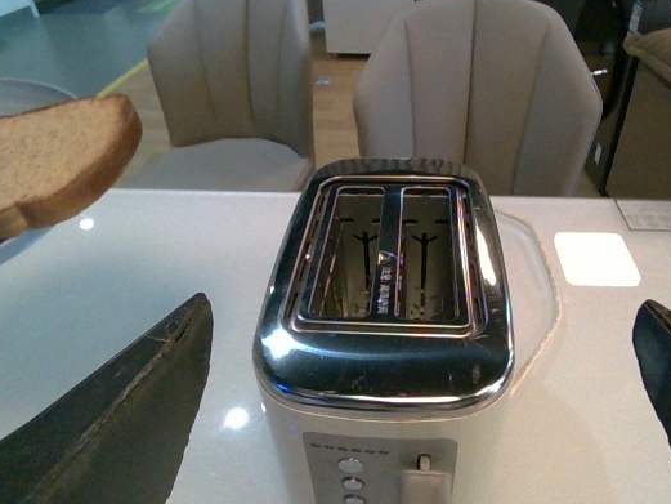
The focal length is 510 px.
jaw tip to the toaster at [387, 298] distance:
224 mm
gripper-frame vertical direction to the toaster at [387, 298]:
down
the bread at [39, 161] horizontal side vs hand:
left
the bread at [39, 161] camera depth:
262 mm
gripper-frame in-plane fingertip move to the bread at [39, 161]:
left by 184 mm; down by 44 mm
